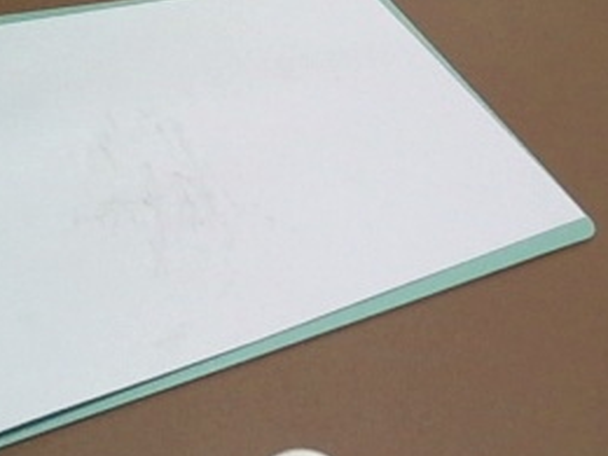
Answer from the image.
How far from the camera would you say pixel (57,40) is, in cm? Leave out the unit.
43.5
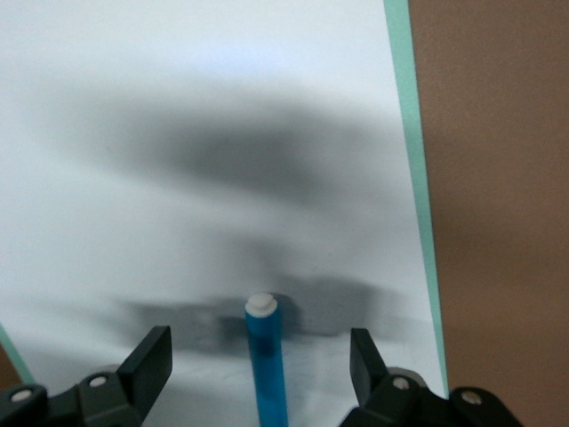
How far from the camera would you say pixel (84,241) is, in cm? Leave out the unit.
15.9
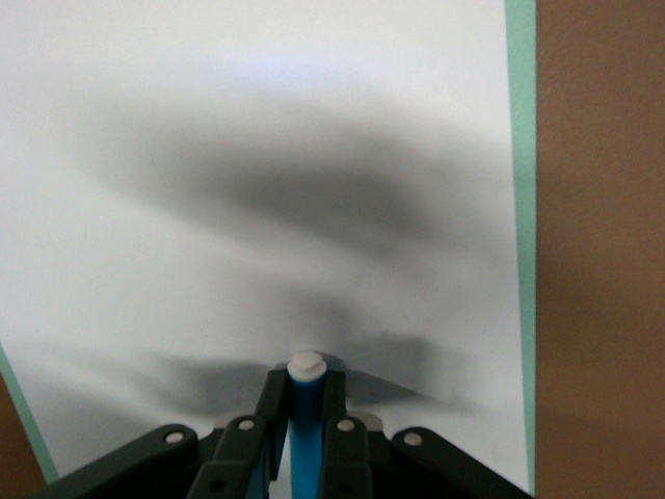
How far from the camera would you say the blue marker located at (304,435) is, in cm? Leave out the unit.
15.0
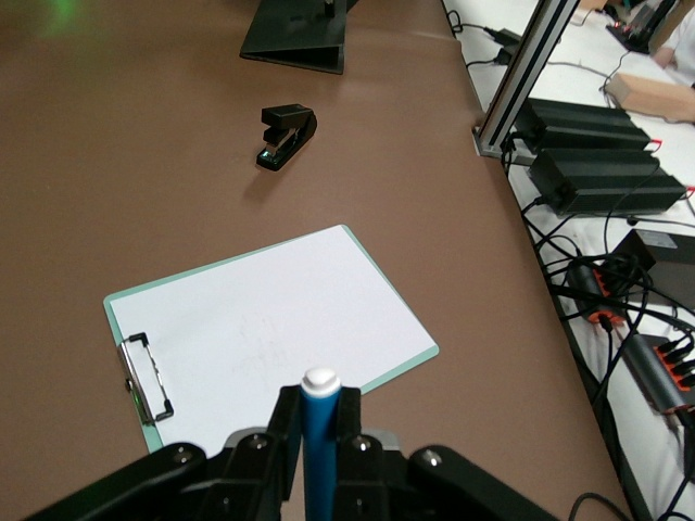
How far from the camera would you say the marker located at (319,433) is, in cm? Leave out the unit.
14.8
